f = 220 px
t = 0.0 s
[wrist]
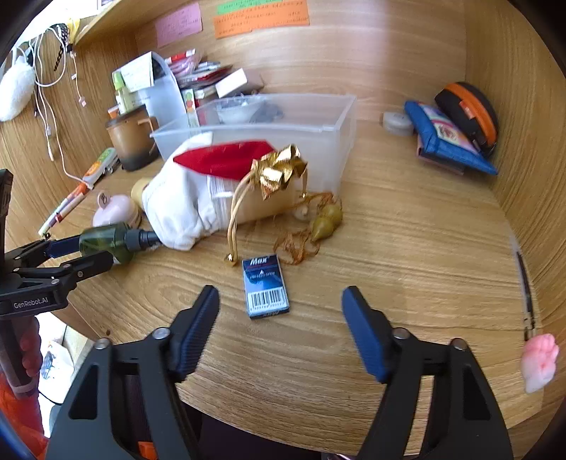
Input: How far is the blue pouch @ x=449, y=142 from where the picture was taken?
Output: around 19.9cm
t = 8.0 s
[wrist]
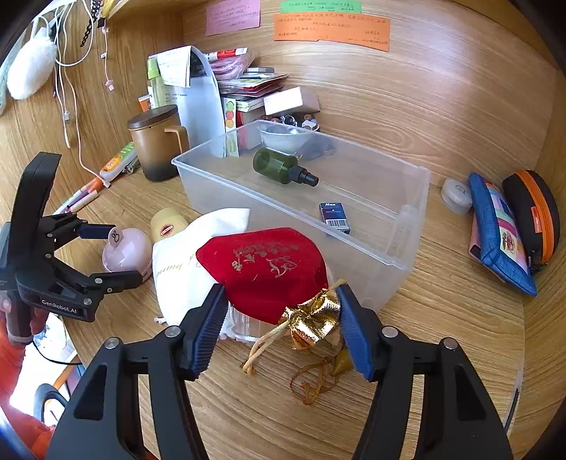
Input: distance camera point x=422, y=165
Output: around 31.1cm
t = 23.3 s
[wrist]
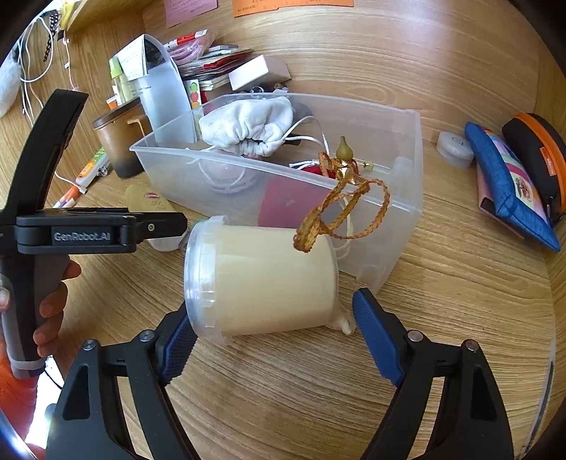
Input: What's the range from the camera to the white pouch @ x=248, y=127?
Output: around 15.6cm
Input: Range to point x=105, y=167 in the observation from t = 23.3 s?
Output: around 30.6cm
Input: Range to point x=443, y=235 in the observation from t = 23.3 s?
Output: around 15.7cm
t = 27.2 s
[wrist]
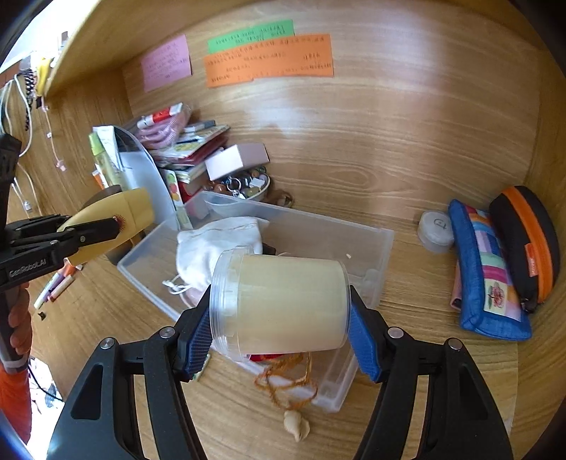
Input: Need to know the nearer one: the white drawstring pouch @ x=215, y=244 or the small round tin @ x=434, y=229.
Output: the white drawstring pouch
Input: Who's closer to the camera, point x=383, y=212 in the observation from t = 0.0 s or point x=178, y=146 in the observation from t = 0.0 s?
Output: point x=383, y=212 in the observation from t = 0.0 s
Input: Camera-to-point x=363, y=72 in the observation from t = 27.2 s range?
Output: around 20.2cm
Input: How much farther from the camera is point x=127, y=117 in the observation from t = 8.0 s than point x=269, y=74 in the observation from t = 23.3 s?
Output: 8.5cm
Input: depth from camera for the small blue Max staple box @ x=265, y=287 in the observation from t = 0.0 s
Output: around 14.6cm
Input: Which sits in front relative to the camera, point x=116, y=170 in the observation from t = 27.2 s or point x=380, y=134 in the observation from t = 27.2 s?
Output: point x=380, y=134 in the observation from t = 27.2 s
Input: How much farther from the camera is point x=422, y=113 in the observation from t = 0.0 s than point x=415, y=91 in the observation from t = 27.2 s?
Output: 6.2cm
